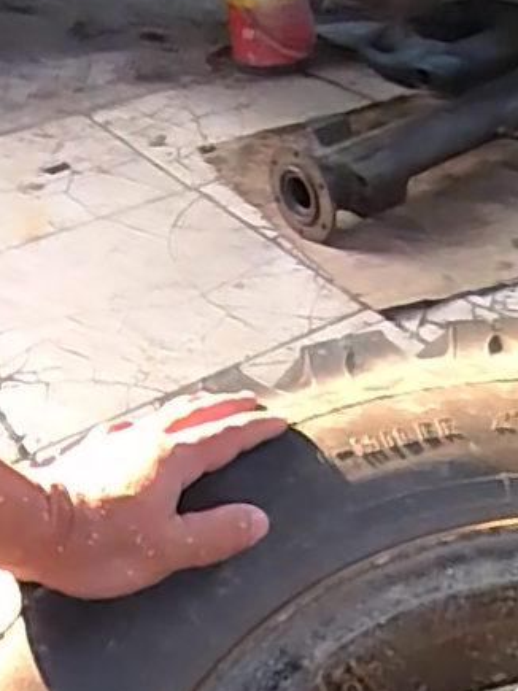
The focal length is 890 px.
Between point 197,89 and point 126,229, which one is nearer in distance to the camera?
point 126,229

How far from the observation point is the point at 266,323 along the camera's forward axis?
986mm

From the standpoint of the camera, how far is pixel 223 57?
5.568 feet

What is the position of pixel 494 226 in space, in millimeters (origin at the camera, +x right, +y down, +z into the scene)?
(295, -150, 1123)

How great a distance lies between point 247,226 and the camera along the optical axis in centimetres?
116.7

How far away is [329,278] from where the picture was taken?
105.0cm

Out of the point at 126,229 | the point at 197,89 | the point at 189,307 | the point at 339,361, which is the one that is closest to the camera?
the point at 339,361

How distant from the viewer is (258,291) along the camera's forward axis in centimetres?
104.2

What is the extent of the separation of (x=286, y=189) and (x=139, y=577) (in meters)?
0.75

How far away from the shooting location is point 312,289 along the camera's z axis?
3.408 feet

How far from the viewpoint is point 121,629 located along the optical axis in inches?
16.79

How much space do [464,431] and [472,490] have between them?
34 millimetres

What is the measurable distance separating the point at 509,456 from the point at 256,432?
13.9cm

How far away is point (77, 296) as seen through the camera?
3.473 feet

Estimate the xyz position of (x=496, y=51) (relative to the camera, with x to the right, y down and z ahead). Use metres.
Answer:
(0.392, -0.486, 1.459)

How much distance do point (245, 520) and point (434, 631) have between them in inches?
4.57

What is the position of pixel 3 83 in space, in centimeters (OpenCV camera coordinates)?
(-51.0, -52.4, 173.4)

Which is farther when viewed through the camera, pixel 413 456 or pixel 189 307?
pixel 189 307

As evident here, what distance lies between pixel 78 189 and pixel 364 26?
0.73 meters

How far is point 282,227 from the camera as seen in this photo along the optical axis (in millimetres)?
1159

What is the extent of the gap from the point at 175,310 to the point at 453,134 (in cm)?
43.2

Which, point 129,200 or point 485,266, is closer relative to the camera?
point 485,266

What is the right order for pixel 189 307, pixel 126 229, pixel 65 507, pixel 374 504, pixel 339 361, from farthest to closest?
pixel 126 229 → pixel 189 307 → pixel 339 361 → pixel 374 504 → pixel 65 507
